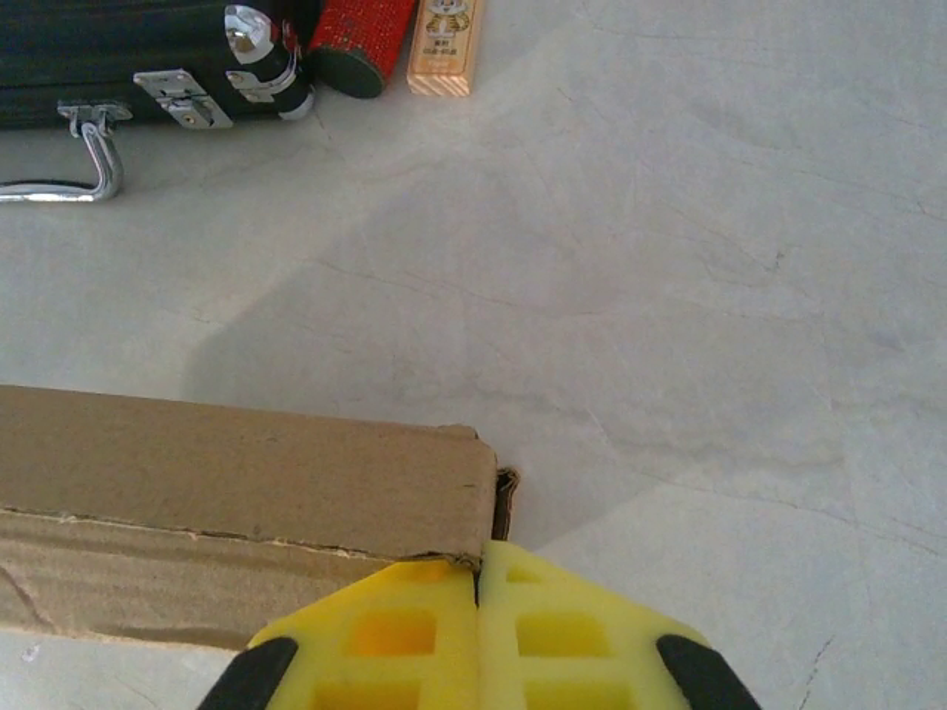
gripper too close to the box at (163, 521). which way should it move sideways, left or right?
right
For the box at (163, 521) to reach the metal handle at (91, 122), which depth direction relative to the camera is needed: farther or closer?
farther
To bring the box at (163, 521) over to the metal handle at (91, 122), does the robot need to move it down or up in the image?
up
Right or left — which way should the gripper go to back away from the metal handle at (91, 122)?
right
